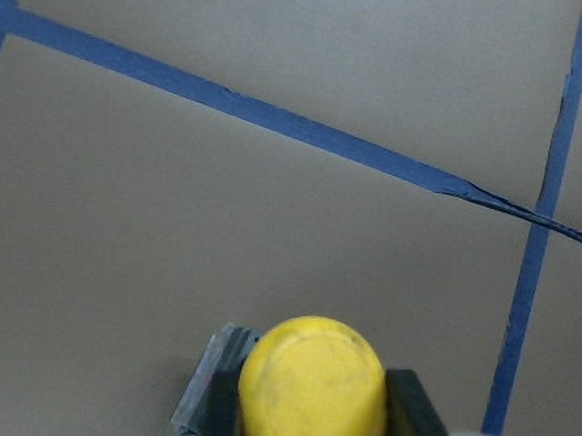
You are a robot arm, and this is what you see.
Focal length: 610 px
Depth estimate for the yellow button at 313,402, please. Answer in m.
0.141 m.

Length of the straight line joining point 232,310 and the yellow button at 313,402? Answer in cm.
9.6 cm.

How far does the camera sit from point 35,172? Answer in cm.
21.2 cm.

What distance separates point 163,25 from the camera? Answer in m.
0.227 m.

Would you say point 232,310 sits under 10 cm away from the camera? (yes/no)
No.

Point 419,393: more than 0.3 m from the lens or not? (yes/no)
No.

